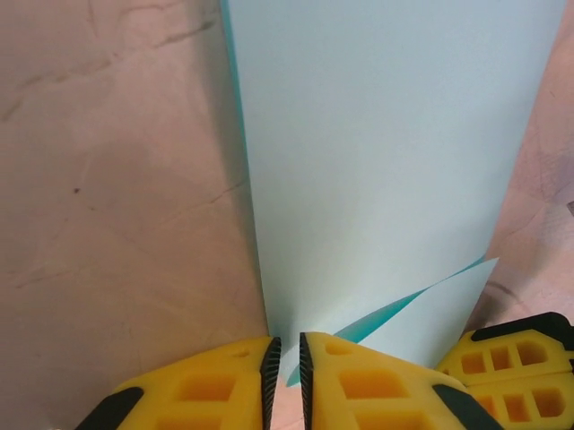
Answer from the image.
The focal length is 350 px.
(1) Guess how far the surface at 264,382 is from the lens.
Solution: 7.2 cm.
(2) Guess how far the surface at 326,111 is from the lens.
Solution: 7.2 cm.
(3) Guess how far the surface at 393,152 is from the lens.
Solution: 8.9 cm.
